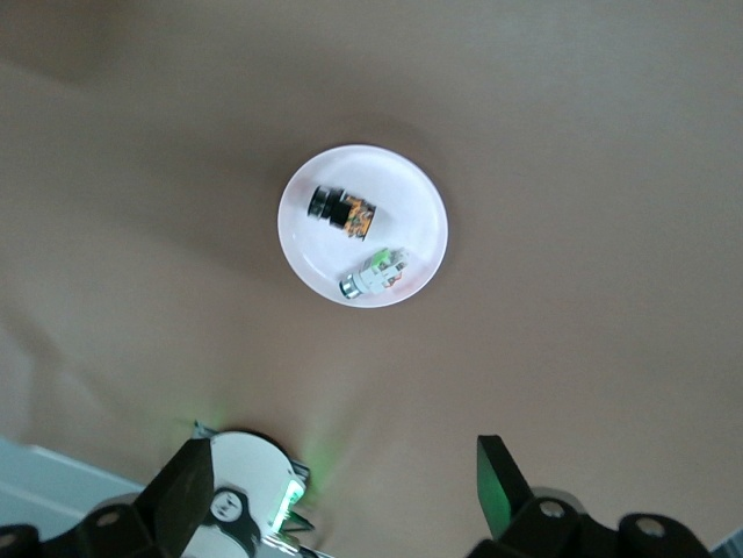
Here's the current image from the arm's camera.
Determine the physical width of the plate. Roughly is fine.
18 cm
